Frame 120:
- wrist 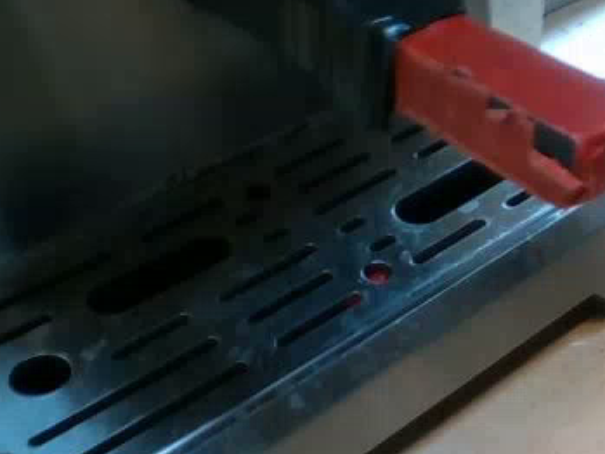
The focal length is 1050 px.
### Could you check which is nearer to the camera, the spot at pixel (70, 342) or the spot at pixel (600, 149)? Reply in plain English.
the spot at pixel (600, 149)

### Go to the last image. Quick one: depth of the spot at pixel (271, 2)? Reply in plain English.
Roughly 227 millimeters from the viewpoint.

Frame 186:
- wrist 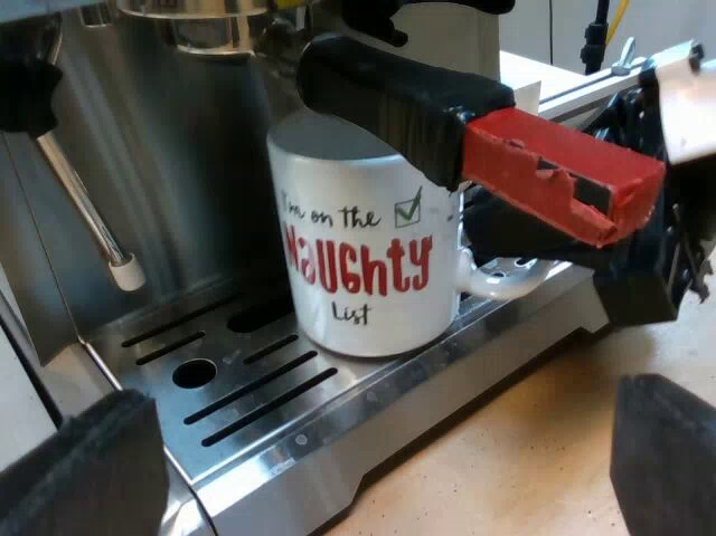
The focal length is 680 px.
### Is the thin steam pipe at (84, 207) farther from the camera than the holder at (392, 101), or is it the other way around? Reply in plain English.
The thin steam pipe lies farther out.

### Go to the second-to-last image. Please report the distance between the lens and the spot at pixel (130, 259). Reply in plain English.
Estimated at 381 millimeters.

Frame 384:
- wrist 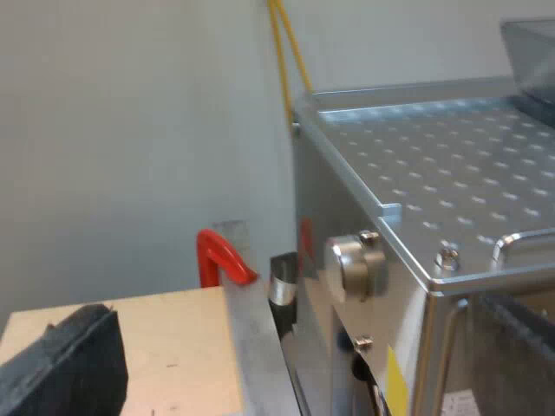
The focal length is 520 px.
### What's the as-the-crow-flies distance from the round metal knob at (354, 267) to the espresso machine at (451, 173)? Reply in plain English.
Estimated: 77 millimeters.

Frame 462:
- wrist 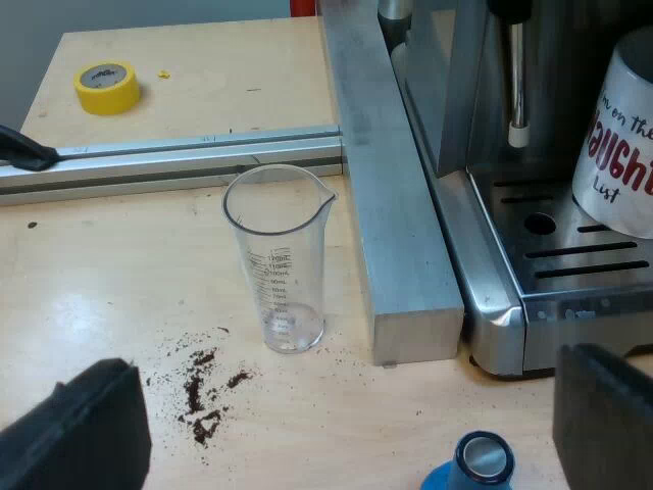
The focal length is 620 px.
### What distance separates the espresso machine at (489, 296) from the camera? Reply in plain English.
Somewhere near 346 millimeters.

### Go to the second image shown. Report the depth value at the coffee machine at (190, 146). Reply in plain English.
About 318 millimeters.

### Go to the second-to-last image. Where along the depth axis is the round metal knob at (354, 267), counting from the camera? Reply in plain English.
286 millimeters.

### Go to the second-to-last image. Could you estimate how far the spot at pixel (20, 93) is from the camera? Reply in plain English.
The depth is 729 millimeters.

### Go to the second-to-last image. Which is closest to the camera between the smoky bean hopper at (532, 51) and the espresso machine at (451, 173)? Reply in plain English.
The espresso machine is nearer.

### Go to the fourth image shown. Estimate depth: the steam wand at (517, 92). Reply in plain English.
About 371 millimeters from the camera.

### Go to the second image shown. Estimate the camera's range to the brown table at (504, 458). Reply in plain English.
Its depth is about 328 millimeters.

